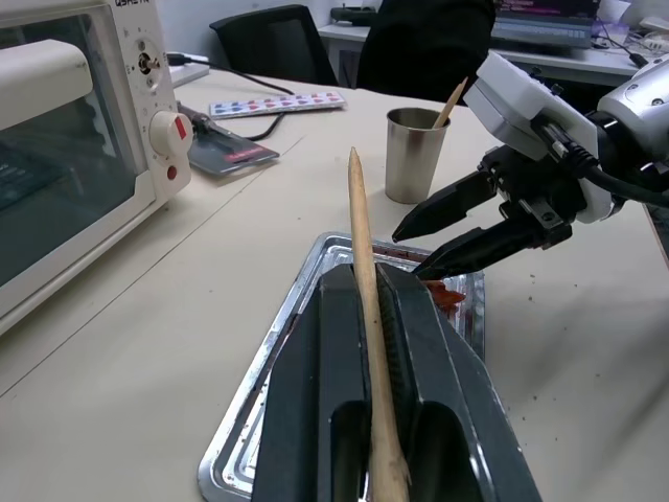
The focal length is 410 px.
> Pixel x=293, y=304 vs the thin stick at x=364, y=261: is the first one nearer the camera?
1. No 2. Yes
1.
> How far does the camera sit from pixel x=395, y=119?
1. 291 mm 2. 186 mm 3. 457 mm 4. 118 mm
3.
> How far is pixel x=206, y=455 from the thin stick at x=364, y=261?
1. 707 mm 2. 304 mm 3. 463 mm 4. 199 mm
4.
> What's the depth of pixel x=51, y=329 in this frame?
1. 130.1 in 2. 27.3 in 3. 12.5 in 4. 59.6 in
3.
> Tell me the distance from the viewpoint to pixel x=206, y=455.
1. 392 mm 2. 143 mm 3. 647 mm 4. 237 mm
4.
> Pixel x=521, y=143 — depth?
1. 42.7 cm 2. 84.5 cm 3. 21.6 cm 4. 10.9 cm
3.
